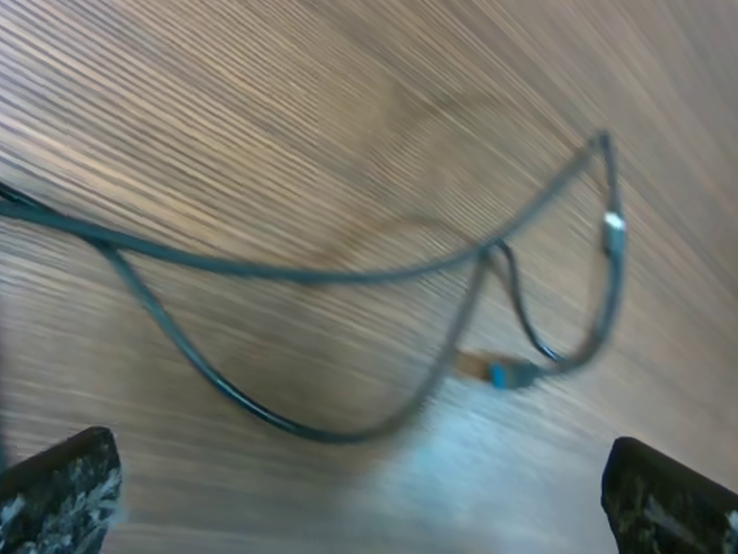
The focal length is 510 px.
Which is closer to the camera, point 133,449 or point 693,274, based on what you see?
point 133,449

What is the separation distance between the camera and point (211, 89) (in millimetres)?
169

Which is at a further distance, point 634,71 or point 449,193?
point 634,71

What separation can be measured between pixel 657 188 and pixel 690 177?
0.049 meters

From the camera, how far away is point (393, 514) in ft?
0.698

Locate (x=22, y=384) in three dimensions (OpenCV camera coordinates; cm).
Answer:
(-9.6, 3.0, 13.9)

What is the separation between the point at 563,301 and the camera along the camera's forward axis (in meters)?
0.279

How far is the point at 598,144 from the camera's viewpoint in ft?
0.978

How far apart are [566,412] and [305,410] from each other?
0.541 feet

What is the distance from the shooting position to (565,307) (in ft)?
0.919

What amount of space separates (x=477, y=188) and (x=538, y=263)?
0.058 m

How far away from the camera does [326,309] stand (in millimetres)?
194

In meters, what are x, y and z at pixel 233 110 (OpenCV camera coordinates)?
(-0.046, -0.057, 0.173)

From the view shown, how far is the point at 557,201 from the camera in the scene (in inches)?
10.86

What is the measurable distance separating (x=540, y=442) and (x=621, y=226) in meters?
0.140

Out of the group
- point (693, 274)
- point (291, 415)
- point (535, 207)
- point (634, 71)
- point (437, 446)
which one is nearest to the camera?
point (291, 415)

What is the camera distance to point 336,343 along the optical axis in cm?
19.7

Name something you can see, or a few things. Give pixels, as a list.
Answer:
- cables (260,274)
